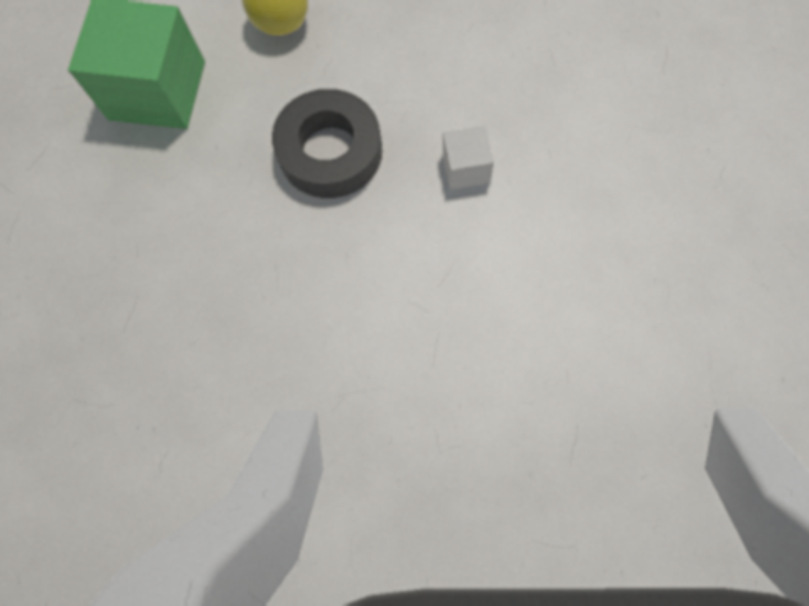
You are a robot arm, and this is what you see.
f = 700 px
How far apart sideways are the gripper tips and the roll of tape at (324, 116), and in what direction?
=> 3.5 inches left.
Work out how much the end effector should move sideways and vertically to point at the block at (139, 63).
=> 7.2 inches left, 1.5 inches up.
The gripper tips — how far from the cube at (467, 157)?
=> About 11.1 inches.
Are the gripper and the surface at (616, 270) aligned to within 2 inches? Return a boolean.
=> False
What's the along-axis gap between the gripper tips and the block at (139, 63)?
=> About 11.3 inches.
I need the approach-axis distance from the fingertips to the roll of tape at (324, 116).
=> About 12.2 inches.
Along the gripper's forward direction, how far do the fingertips have left to the surface at (616, 270)?
=> About 10.3 inches.
